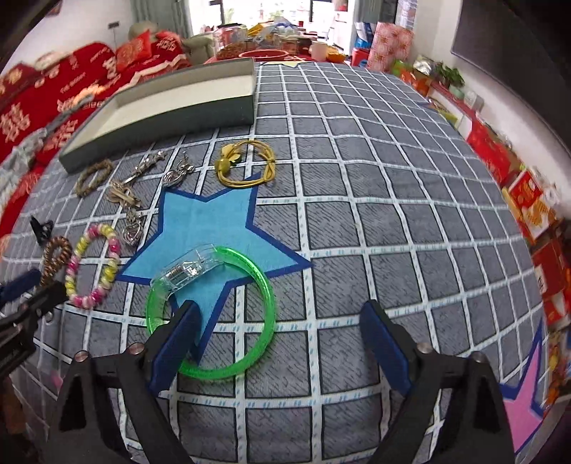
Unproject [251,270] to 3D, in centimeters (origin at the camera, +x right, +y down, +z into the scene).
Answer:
(-1.6, 1.5, 12.0)

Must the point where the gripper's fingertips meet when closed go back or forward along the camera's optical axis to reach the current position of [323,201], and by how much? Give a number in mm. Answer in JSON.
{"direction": "forward", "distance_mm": 27}

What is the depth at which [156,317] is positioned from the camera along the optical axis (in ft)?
0.36

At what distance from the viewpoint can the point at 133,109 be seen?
10.55 inches

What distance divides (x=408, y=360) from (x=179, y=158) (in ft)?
0.74

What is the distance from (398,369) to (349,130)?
22.3 cm

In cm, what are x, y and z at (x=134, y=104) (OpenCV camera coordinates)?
(-27.4, -26.2, 28.2)

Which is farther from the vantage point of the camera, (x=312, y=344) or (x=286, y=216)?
(x=286, y=216)

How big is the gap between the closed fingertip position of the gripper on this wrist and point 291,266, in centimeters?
2.4

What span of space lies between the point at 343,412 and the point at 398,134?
27.5cm

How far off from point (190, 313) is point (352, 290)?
9.1 cm

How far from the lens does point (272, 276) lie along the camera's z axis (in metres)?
0.13

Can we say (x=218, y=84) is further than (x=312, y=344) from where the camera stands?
Yes

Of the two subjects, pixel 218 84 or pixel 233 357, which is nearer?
pixel 233 357

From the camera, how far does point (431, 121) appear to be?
9.61 inches

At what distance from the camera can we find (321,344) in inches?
4.28

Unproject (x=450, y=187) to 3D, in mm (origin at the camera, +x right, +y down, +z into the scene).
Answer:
(177, -59, 171)

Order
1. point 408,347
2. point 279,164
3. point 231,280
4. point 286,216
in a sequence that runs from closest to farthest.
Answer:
point 408,347
point 231,280
point 286,216
point 279,164

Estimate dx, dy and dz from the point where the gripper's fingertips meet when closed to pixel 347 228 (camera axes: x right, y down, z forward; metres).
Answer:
(0.045, -0.047, 0.015)

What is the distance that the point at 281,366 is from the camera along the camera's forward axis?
0.10 meters

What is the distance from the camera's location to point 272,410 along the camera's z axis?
90 millimetres

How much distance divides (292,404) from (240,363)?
0.04m

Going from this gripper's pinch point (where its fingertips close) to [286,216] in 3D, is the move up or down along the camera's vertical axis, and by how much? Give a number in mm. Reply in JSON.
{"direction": "up", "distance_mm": 56}

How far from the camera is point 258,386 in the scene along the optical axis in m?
0.10

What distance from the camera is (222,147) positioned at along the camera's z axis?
19.0cm

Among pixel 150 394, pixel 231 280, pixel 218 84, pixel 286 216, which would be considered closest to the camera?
pixel 150 394

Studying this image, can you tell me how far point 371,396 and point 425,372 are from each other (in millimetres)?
54
